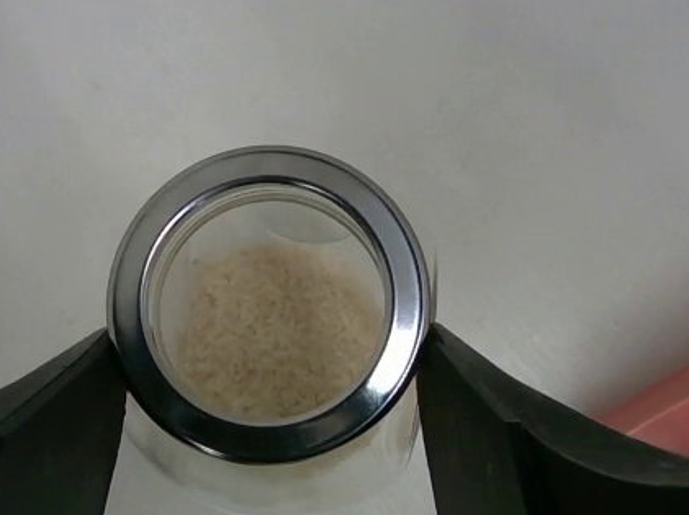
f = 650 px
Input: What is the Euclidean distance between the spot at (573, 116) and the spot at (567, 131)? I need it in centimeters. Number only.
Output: 0.8
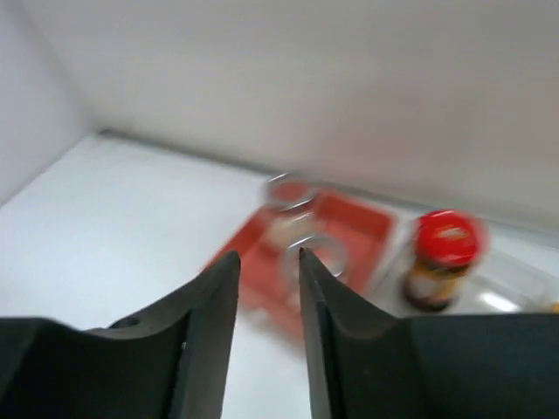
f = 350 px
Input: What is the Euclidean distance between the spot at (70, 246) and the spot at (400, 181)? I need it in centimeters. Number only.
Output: 54.6
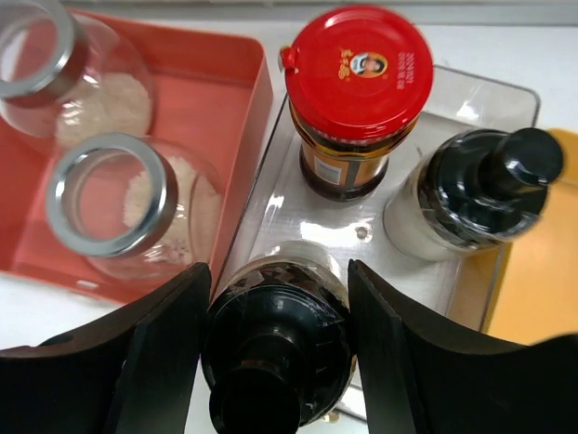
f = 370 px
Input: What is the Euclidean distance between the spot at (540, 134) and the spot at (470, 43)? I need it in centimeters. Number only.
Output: 21.1
